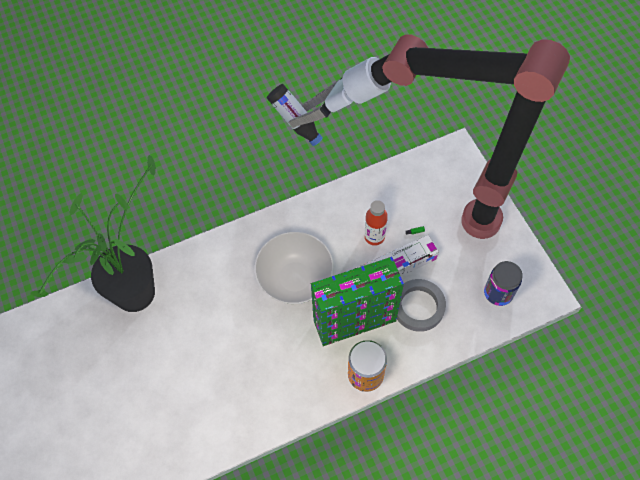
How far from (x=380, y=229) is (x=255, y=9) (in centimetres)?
168.8

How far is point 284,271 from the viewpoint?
166.5 cm

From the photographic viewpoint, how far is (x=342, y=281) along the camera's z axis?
143.4cm

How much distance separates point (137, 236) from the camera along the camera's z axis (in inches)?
101.59

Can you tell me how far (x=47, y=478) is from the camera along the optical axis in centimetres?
148.5

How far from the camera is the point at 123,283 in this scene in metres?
1.541

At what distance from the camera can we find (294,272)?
5.458ft

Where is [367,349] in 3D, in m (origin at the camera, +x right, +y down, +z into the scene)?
(0.091, 0.210, 1.473)

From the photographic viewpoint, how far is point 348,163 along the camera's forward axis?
269.2 centimetres

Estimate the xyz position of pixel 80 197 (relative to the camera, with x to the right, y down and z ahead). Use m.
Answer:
(-0.420, -0.075, 1.347)

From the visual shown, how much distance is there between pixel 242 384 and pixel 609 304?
1.395 m

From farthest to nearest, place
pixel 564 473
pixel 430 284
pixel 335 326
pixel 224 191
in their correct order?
1. pixel 224 191
2. pixel 564 473
3. pixel 430 284
4. pixel 335 326

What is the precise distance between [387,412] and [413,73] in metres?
1.181

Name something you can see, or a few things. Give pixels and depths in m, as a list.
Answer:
- bowl [292,266]: 1.670 m

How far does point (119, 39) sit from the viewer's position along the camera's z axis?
2.960 meters

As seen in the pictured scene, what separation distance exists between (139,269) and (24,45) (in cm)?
179.2

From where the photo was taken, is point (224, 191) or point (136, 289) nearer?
point (136, 289)

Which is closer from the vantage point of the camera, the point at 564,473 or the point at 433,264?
the point at 433,264
